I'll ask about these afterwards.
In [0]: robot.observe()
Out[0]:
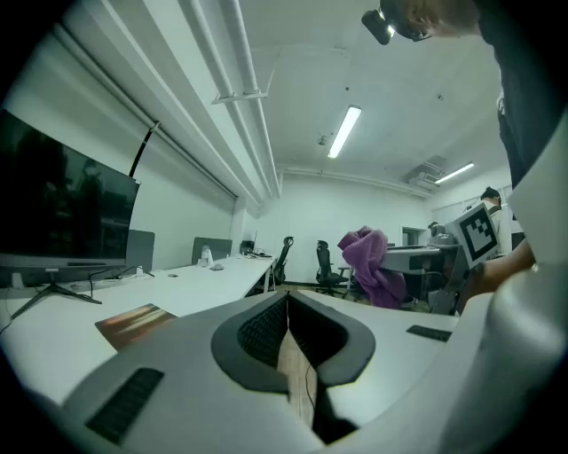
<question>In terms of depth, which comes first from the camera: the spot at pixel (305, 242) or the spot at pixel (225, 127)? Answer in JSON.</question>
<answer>{"result": "spot at pixel (225, 127)"}</answer>
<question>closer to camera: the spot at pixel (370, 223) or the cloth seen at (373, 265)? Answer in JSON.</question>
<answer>{"result": "cloth seen at (373, 265)"}</answer>
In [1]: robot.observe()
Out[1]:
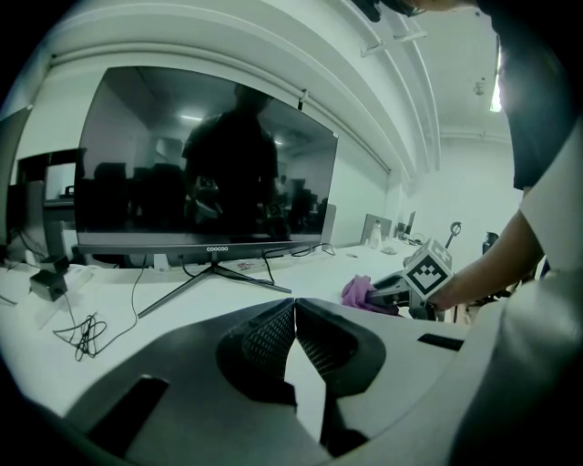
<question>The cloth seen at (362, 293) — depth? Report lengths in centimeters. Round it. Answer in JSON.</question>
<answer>{"result_cm": 28}</answer>
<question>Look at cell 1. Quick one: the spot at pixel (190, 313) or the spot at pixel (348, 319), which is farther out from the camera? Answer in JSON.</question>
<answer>{"result": "spot at pixel (190, 313)"}</answer>
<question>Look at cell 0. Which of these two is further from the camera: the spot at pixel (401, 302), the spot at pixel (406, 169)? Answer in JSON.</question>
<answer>{"result": "spot at pixel (406, 169)"}</answer>
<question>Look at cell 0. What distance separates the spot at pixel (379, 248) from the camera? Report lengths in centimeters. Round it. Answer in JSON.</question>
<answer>{"result_cm": 17}</answer>
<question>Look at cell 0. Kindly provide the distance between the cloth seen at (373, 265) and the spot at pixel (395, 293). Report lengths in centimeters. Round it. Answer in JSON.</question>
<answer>{"result_cm": 6}</answer>
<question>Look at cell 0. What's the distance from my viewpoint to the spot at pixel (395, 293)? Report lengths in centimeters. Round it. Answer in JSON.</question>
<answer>{"result_cm": 16}</answer>
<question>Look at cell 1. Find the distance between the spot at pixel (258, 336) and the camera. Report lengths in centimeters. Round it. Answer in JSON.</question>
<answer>{"result_cm": 6}</answer>
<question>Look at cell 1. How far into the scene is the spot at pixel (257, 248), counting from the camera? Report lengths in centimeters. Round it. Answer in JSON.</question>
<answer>{"result_cm": 32}</answer>
